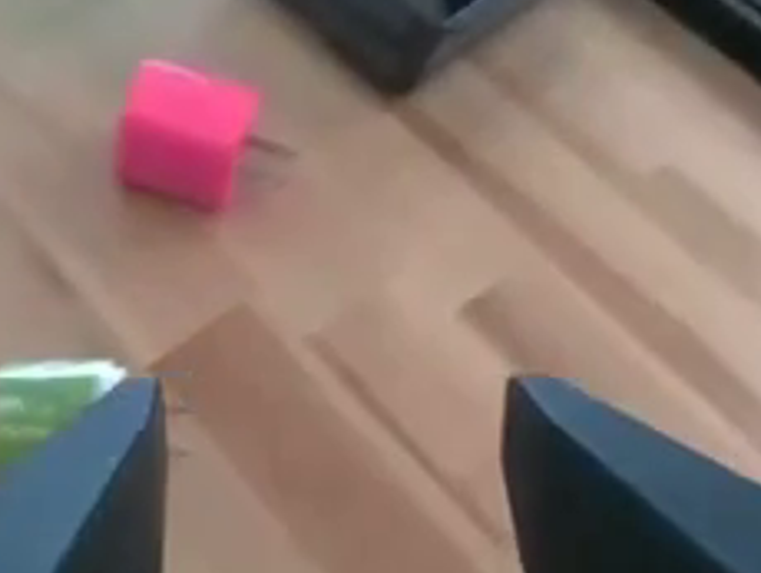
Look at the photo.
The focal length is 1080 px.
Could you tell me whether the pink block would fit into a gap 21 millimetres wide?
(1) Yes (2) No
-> (2)
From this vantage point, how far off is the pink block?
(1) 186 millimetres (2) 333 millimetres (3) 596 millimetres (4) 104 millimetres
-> (2)
